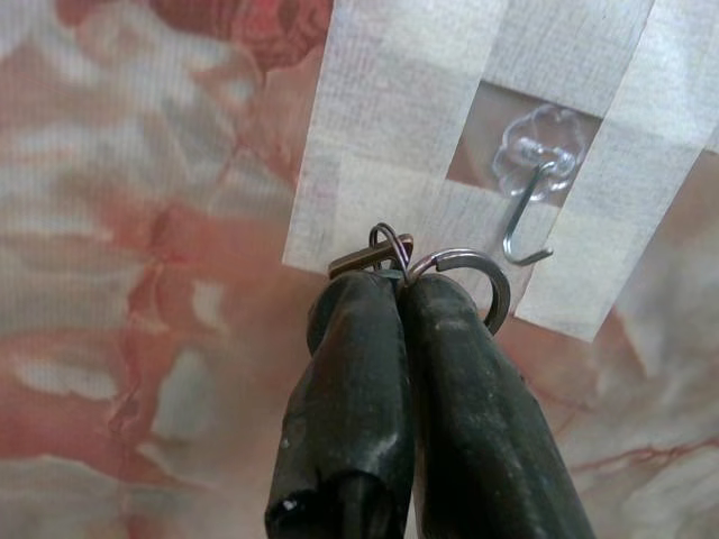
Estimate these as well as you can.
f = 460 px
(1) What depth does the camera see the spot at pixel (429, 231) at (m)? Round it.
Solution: Close to 0.12 m.
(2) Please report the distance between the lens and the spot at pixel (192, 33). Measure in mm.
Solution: It's 98 mm away.
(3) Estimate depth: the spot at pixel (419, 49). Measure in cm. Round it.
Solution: 10 cm, roughly.
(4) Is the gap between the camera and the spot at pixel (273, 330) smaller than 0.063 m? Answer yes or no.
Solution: no
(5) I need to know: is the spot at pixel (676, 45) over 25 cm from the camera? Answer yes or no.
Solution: no
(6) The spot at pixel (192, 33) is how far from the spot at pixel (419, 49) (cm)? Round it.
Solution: About 5 cm apart.
